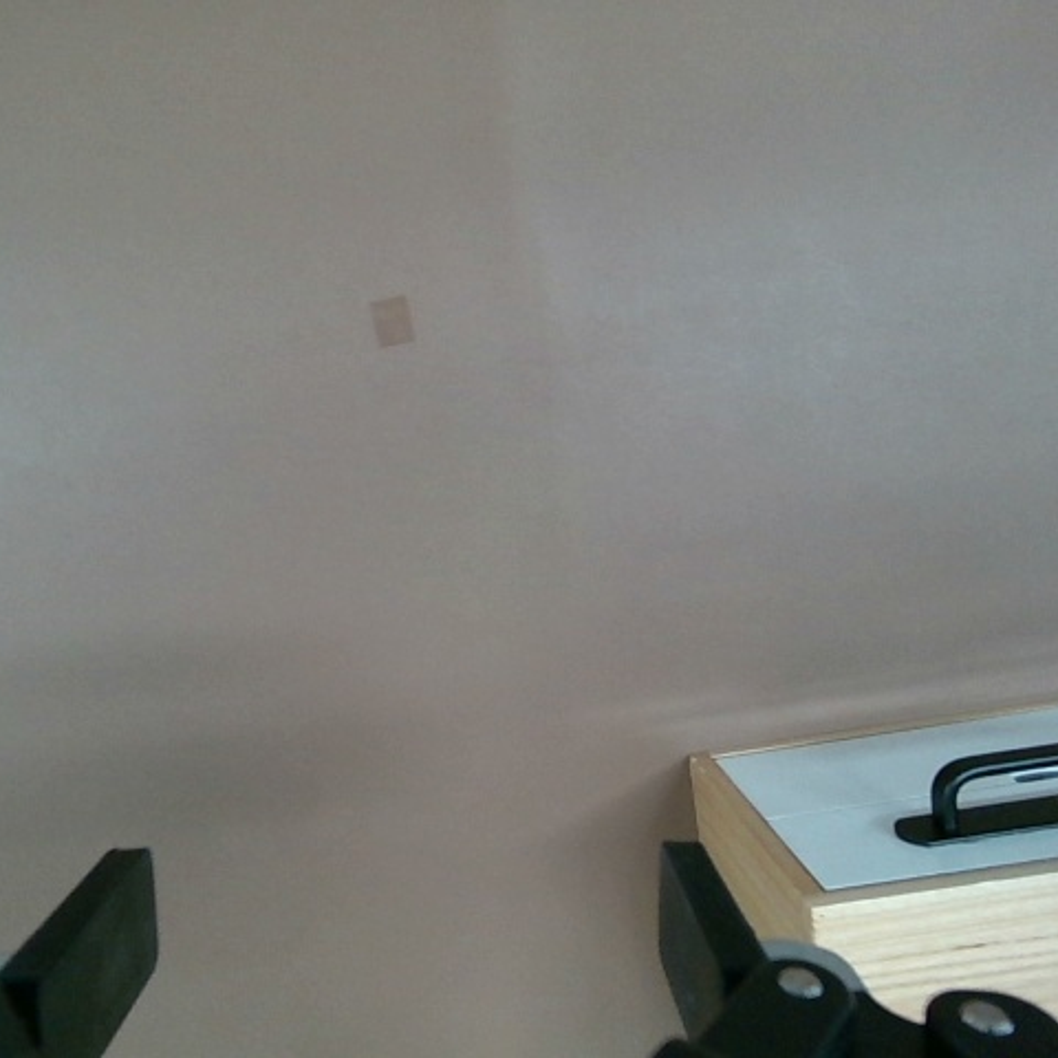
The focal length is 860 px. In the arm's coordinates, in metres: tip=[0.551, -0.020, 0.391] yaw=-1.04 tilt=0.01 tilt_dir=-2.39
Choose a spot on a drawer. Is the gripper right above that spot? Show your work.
Drawer: pixel (1043, 915)
Where the gripper would land: (449, 574)
Gap right in the picture ≈ 0.257 m
Gap up in the picture ≈ -0.125 m
Picture right, in the arm's axes = (cos(yaw), sin(yaw)) = (cos(-1.04), sin(-1.04)) = (0.506, -0.862)
Picture up, in the arm's axes = (-sin(yaw), cos(yaw)) = (0.862, 0.506)
Move = gap right · picture right + gap up · picture up = 0.257 · (0.506, -0.862) + (-0.125) · (0.862, 0.506) = (0.022, -0.285) m
Goal = tip + move = (0.551, -0.020) + (0.022, -0.285) = (0.573, -0.305) m
Length of the move = √(0.022² + (-0.285)²) = 0.286 m
Lined up (within 0.02 m)? 0.286 ≥ 0.02, so no
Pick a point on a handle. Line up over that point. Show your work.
Handle: pixel (935, 827)
Where the gripper would land: (449, 574)
Gap right in the picture ≈ 0.240 m
Gap up in the picture ≈ -0.109 m
Picture right, in the arm's axes = (cos(yaw), sin(yaw)) = (cos(-1.04), sin(-1.04)) = (0.506, -0.862)
Picture up, in the arm's axes = (-sin(yaw), cos(yaw)) = (0.862, 0.506)
Move = gap right · picture right + gap up · picture up = 0.240 · (0.506, -0.862) + (-0.109) · (0.862, 0.506) = (0.027, -0.262) m
Goal = tip + move = (0.551, -0.020) + (0.027, -0.262) = (0.578, -0.282) m
Length of the move = √(0.027² + (-0.262)²) = 0.263 m
Lined up already (within 0.02 m)? 0.263 ≥ 0.02, so no
